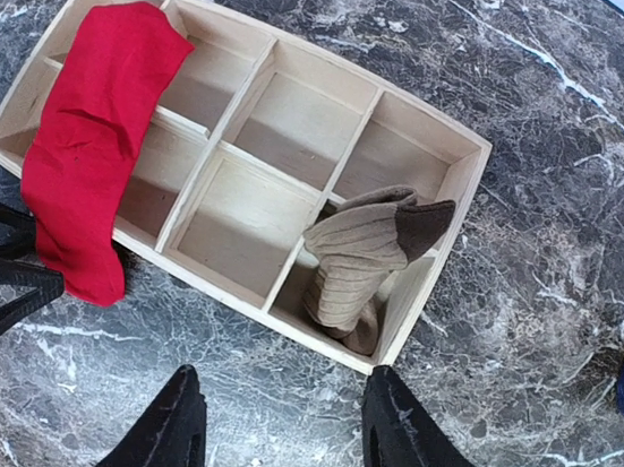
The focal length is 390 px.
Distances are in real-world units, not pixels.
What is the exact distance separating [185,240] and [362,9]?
0.23 metres

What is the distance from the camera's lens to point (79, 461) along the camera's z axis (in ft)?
0.79

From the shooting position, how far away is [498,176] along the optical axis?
27.9cm

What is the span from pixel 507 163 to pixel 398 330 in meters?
0.17

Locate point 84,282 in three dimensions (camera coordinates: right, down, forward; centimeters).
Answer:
(-15.4, 3.4, 23.1)

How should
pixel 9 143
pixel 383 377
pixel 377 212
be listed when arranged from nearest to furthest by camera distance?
pixel 383 377 < pixel 377 212 < pixel 9 143

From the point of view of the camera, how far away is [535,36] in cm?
29.0

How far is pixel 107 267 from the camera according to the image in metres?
0.22

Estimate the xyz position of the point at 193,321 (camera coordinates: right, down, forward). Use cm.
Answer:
(-8.2, 6.2, 25.5)

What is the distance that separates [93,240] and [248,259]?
0.10 m

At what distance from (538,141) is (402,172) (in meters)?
0.13

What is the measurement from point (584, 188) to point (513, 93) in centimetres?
10.6

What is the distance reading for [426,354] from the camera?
10.54 inches

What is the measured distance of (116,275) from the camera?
23.0 cm

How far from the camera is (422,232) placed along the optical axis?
18.9cm

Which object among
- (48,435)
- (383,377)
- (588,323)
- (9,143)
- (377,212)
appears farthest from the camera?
(588,323)

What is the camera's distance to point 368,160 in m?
0.27

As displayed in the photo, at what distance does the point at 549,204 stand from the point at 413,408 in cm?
28.8

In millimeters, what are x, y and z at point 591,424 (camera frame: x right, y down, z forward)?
(274, 183, 279)

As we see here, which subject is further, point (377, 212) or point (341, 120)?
point (341, 120)

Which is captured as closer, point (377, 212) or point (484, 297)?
point (377, 212)

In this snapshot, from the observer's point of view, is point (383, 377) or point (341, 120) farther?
point (341, 120)

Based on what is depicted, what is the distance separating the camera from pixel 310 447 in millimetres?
258
